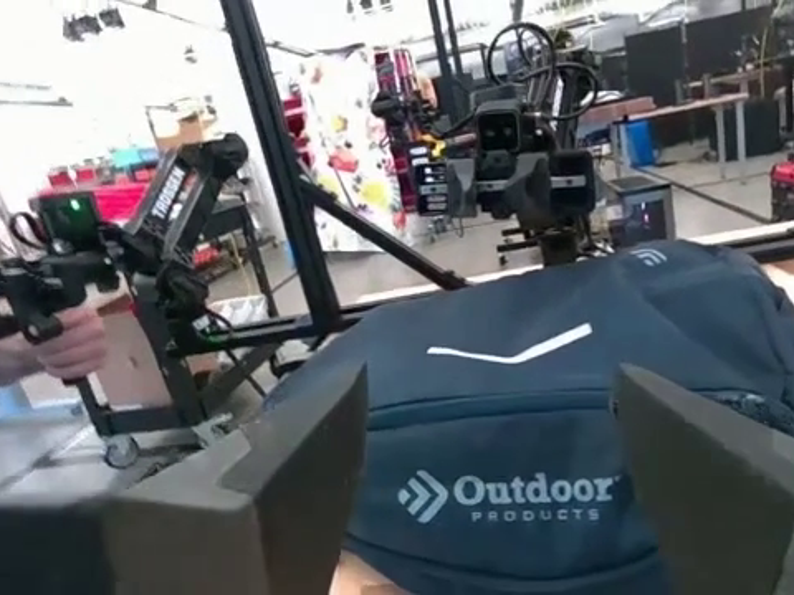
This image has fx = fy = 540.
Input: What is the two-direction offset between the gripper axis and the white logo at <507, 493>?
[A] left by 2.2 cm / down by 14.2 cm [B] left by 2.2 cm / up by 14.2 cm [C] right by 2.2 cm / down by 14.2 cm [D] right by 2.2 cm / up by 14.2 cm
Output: [C]
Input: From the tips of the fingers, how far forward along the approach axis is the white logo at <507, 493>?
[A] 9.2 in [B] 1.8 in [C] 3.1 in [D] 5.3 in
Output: [D]
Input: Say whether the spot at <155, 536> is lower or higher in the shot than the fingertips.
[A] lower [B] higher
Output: [A]
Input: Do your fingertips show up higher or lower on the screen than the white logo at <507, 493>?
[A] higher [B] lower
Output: [A]
